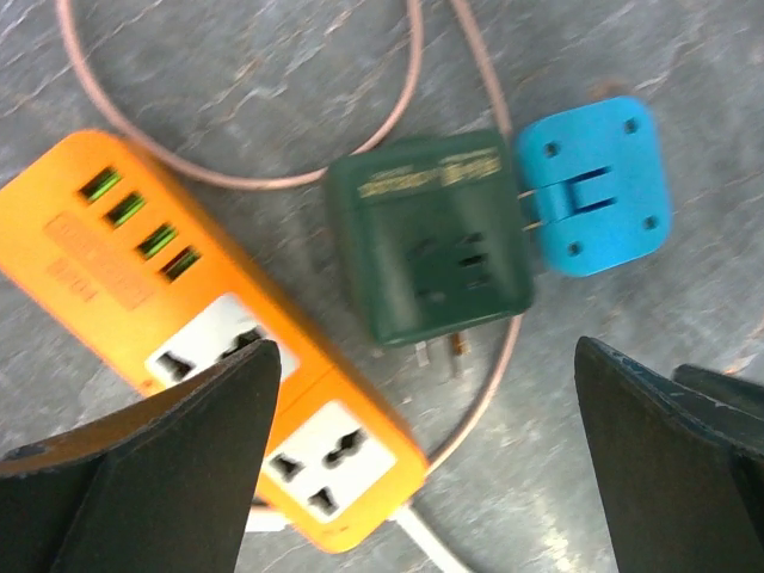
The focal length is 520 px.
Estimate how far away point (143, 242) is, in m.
0.16
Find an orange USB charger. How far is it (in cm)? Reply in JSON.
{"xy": [94, 232], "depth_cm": 15.0}
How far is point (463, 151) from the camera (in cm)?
14.7
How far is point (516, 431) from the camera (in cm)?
22.8
